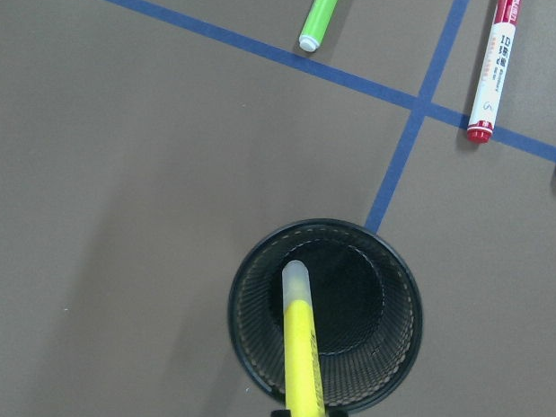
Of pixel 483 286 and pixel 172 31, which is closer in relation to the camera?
pixel 483 286

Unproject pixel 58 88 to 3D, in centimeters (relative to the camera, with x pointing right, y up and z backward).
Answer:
(-17.1, 9.4, -32.7)

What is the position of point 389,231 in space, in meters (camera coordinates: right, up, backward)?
(0.077, -0.016, -0.287)

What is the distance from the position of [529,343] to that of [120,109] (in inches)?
13.05

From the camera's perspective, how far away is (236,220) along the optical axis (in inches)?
11.82

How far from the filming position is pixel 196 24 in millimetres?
318

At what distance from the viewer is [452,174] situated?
286mm

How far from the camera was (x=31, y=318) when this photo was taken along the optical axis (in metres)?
0.311

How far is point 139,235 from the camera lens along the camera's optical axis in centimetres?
30.8

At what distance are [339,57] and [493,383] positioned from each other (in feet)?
0.807

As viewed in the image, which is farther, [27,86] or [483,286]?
[27,86]

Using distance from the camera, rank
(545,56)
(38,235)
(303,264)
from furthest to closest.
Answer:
(38,235)
(545,56)
(303,264)

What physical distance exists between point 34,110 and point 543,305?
39.5 cm

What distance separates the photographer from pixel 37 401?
30.5 centimetres

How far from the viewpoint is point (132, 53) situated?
1.059 ft

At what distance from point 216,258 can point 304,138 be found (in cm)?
10.7

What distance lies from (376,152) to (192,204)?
13.7 cm

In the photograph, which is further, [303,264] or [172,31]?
[172,31]

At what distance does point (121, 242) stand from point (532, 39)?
1.068 feet

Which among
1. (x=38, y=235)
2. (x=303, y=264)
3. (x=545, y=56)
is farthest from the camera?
(x=38, y=235)

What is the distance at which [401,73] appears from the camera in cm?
29.7

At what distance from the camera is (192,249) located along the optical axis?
11.89 inches

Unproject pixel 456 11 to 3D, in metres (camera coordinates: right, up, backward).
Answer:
(0.127, 0.140, -0.296)
